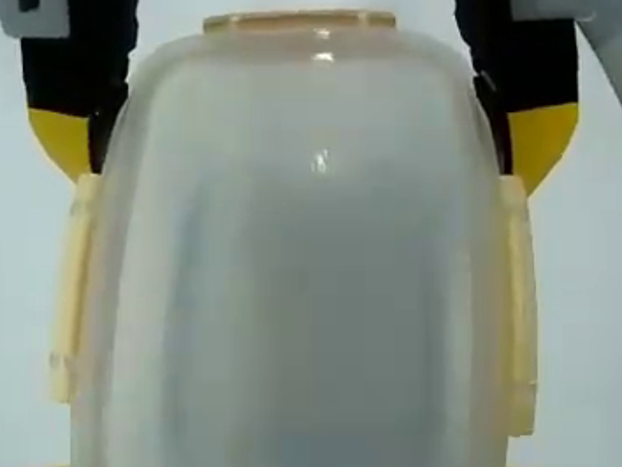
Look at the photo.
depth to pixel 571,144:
17 centimetres
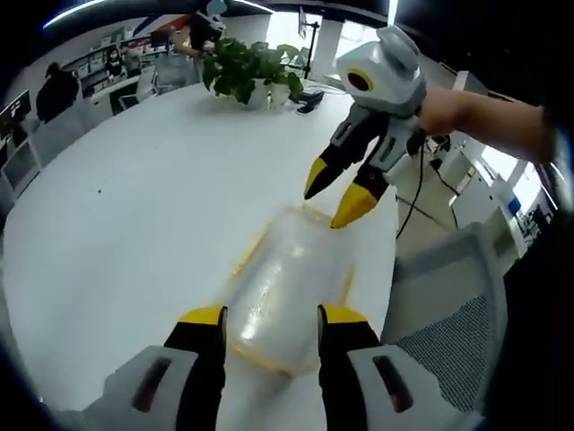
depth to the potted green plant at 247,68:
46 centimetres
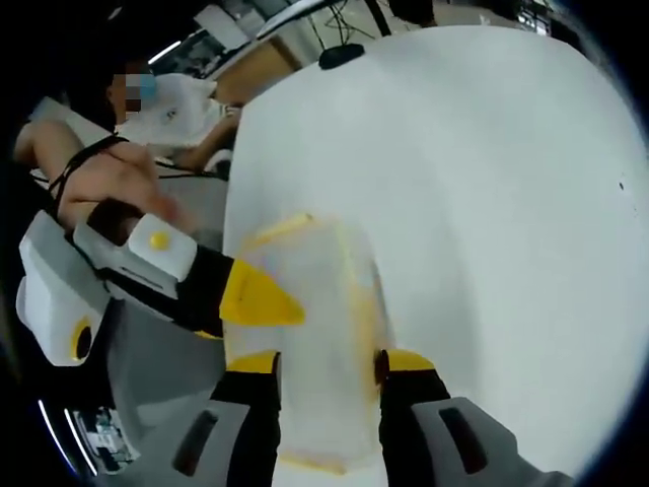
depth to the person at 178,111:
55 centimetres
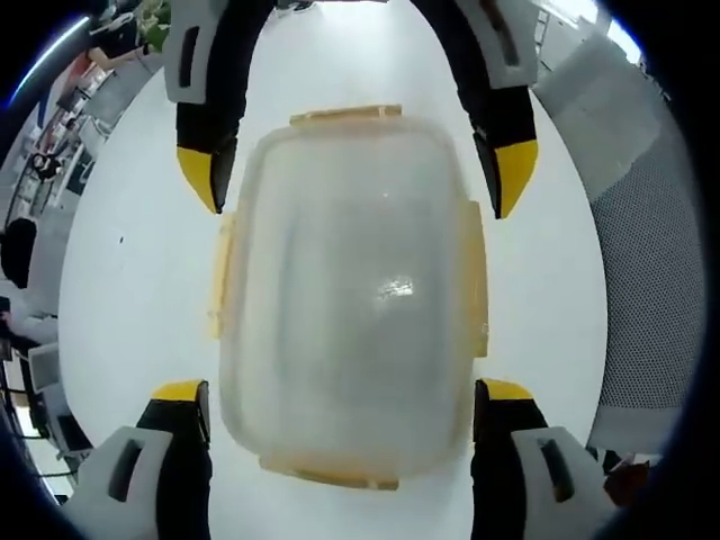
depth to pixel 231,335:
17 centimetres
